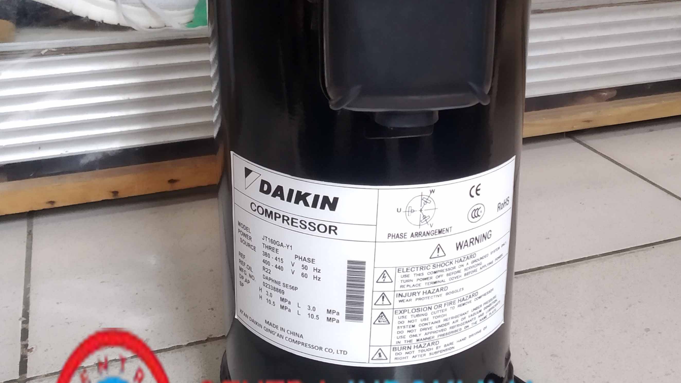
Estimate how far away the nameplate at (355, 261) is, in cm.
37.7
